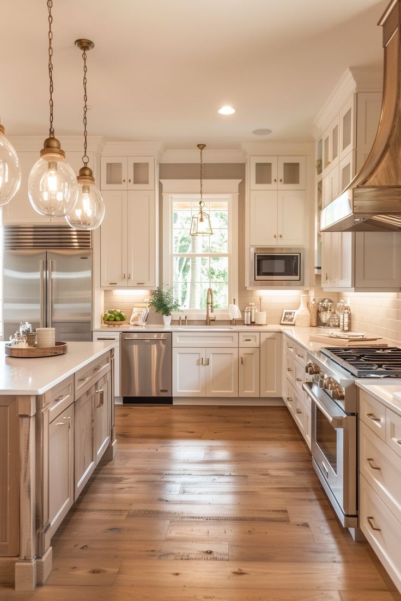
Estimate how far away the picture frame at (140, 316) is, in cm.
539.8
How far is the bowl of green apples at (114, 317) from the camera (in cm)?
528.5
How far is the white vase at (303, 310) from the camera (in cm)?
521.1
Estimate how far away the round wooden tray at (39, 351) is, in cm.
284.2
